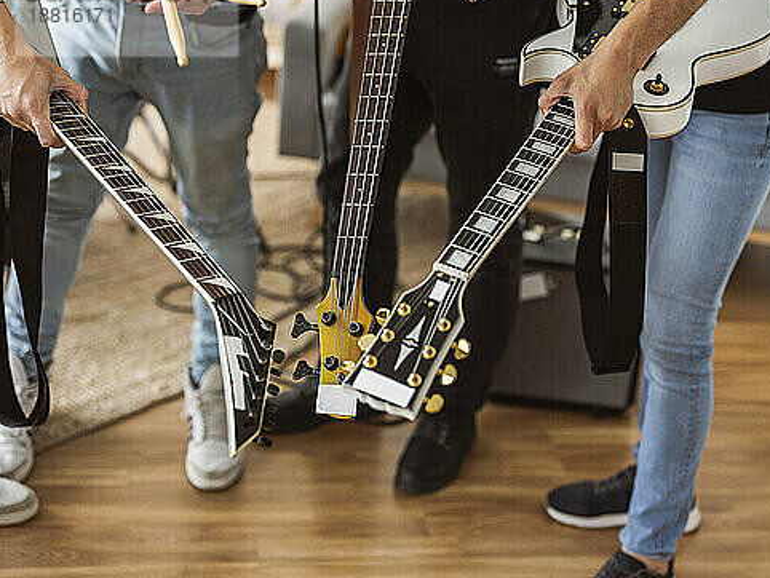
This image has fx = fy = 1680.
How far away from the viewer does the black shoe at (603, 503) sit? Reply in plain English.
Looking through the camera, the black shoe at (603, 503) is about 10.4 feet away.

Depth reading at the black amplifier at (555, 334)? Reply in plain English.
The camera sees the black amplifier at (555, 334) at a depth of 11.6 feet.

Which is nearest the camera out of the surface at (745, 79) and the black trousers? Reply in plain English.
Of the surface at (745, 79) and the black trousers, the lower depth value goes to the surface at (745, 79).

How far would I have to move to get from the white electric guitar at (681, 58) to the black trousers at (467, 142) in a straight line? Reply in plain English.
The white electric guitar at (681, 58) and the black trousers at (467, 142) sit about 2.1 feet from each other.

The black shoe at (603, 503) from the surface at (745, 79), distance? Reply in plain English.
Between the black shoe at (603, 503) and the surface at (745, 79), the distance is 3.1 feet.

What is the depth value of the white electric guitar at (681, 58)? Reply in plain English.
The distance between the lens and the white electric guitar at (681, 58) is 8.2 feet.

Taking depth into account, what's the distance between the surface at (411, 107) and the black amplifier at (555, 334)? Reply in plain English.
distance from the surface at (411, 107) to the black amplifier at (555, 334) is roughly 2.2 feet

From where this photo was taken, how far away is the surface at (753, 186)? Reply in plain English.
Judging by eye, the surface at (753, 186) is 8.8 feet from the camera.

